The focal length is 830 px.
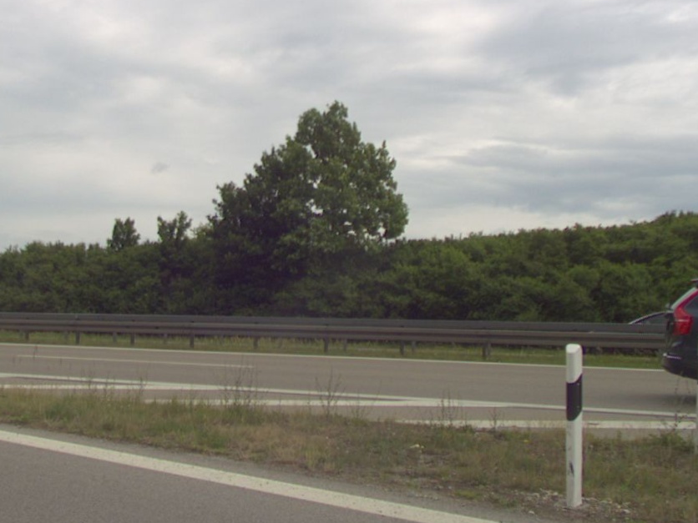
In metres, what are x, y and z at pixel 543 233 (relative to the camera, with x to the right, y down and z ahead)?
(9.12, -1.25, 42.31)

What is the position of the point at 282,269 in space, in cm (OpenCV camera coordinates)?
(-347, 41, 4299)

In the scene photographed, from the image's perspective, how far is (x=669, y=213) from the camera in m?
43.0

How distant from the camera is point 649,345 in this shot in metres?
12.0

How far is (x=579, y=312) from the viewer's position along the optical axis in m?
12.4

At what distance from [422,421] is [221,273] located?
119 feet

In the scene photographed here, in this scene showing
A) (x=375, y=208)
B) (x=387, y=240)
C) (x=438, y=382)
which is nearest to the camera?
(x=438, y=382)

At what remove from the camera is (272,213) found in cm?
4438

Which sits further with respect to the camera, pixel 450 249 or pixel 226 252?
pixel 226 252

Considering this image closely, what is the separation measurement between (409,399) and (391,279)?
30279 mm

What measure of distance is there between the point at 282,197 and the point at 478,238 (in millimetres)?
10178

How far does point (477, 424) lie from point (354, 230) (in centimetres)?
3630

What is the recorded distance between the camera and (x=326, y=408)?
31.9ft

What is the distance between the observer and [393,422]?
9154 millimetres

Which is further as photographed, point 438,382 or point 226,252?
point 226,252

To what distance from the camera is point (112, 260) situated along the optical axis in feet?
159

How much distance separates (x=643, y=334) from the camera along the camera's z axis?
39.6 ft

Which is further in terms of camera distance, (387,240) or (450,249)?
(387,240)

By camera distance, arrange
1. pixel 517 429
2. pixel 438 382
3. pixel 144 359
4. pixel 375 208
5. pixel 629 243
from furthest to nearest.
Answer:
pixel 375 208 → pixel 629 243 → pixel 144 359 → pixel 438 382 → pixel 517 429

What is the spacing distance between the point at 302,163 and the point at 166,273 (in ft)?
34.3

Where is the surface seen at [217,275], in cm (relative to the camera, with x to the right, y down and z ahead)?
(-736, 75, 4600)

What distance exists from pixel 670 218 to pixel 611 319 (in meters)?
32.6

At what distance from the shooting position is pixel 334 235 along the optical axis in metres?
44.4
